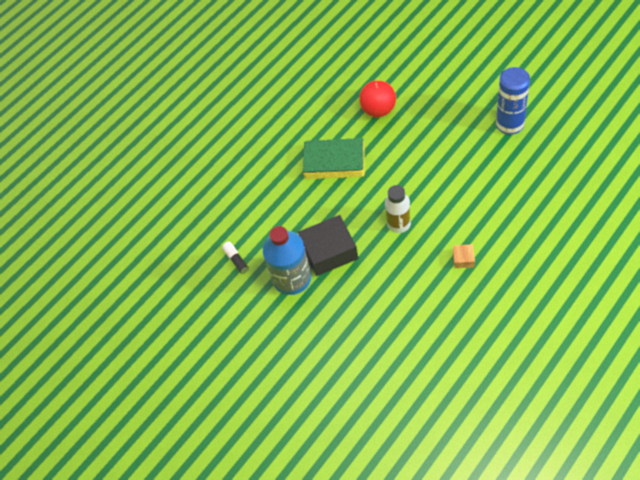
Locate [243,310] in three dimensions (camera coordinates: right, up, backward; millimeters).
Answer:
(-133, -122, -1486)

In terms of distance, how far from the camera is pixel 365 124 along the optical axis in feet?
5.49

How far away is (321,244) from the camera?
1.49m

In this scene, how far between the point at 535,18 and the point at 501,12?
71mm

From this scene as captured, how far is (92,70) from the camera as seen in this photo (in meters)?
1.84

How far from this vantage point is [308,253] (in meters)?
1.48

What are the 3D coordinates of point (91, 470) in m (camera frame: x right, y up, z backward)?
(-0.364, -0.367, -1.365)

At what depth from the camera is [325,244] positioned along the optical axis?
4.871 feet

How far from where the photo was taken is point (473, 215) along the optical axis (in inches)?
60.31

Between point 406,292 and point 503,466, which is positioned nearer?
point 503,466

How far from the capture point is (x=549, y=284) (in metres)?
1.44

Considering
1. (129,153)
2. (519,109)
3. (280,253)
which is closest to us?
(280,253)

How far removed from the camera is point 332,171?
1.59 m

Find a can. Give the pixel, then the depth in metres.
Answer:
(512, 100), 1.531 metres

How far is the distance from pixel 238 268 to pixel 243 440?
0.31 metres

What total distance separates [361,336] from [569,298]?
0.35 metres

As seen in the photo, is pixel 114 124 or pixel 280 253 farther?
pixel 114 124

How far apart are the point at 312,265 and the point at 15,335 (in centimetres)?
54.1
